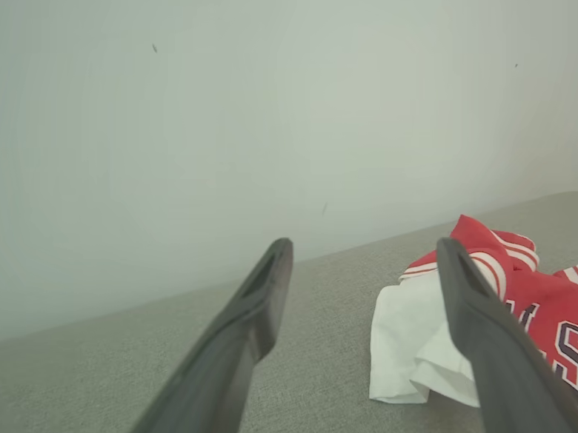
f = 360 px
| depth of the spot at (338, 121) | 548 mm |
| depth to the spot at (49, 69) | 449 mm |
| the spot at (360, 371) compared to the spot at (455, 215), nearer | The spot at (360, 371) |
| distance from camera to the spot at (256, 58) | 496 mm |
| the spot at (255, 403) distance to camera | 244 mm |
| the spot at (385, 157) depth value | 586 mm |
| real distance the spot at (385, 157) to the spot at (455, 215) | 203 mm |
